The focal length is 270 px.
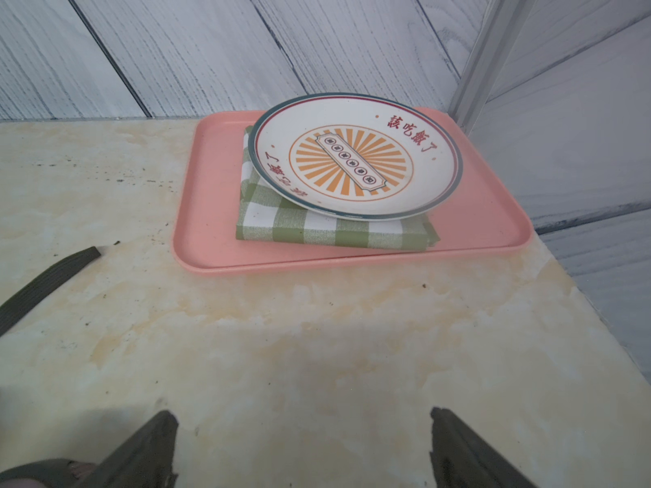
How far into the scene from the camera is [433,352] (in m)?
0.185

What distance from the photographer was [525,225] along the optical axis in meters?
0.254

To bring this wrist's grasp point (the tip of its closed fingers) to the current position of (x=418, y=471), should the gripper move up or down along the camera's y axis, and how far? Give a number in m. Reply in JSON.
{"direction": "down", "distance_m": 0.057}

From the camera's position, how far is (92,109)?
0.340m

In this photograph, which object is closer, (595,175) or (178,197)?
(178,197)

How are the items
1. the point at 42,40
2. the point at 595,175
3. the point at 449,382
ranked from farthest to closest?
1. the point at 42,40
2. the point at 595,175
3. the point at 449,382

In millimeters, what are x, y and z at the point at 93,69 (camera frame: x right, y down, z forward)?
(-277, -193, 317)

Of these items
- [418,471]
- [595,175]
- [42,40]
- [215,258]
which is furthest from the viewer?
[42,40]

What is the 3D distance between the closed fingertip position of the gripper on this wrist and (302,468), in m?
0.071

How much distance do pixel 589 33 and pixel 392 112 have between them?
0.601 ft

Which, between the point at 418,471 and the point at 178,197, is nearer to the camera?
the point at 418,471

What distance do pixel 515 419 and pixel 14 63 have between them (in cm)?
56.5

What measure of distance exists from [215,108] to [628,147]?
42.6 cm

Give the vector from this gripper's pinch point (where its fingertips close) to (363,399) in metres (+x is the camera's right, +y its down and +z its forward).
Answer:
(0.029, 0.031, 0.070)

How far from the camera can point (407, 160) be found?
10.40 inches

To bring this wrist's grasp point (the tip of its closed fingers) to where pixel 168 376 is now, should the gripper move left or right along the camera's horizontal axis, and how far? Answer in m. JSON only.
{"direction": "left", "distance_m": 0.089}

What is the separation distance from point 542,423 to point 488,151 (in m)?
0.325

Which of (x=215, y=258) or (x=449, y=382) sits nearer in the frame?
(x=449, y=382)

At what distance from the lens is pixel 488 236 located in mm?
250

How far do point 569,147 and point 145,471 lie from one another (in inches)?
15.62

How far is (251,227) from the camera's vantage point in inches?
8.27

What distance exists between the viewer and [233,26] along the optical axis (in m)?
0.318

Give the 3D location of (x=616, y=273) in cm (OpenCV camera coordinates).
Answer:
(23.9, 2.4, 24.4)

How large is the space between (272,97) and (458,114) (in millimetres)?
262

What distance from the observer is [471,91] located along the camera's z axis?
0.395m

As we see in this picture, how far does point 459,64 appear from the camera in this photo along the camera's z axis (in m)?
0.380

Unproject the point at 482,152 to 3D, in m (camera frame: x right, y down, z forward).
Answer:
(0.214, -0.116, 0.401)
